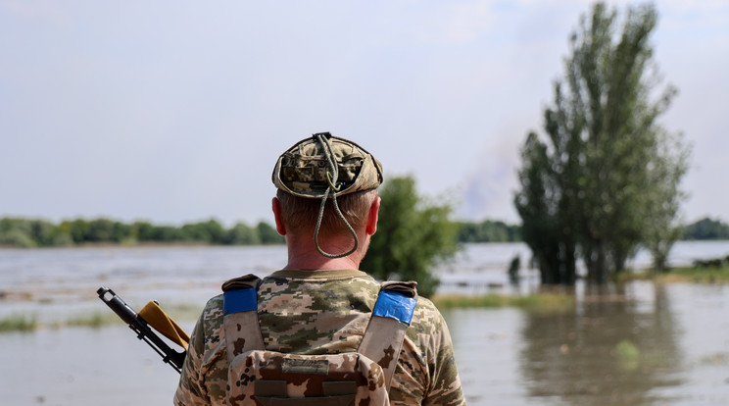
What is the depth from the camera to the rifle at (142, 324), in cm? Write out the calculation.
Opposite edges: (100, 286), (181, 371)
True span across the view ≈ 38.1 cm
Span in pixels = sqrt((181 - 100)^2 + (371 - 286)^2) = 117 px
Focal length ≈ 820 px
Depth = focal length * true span / span in pixels = 820 * 38.1 / 117 = 267.0 cm
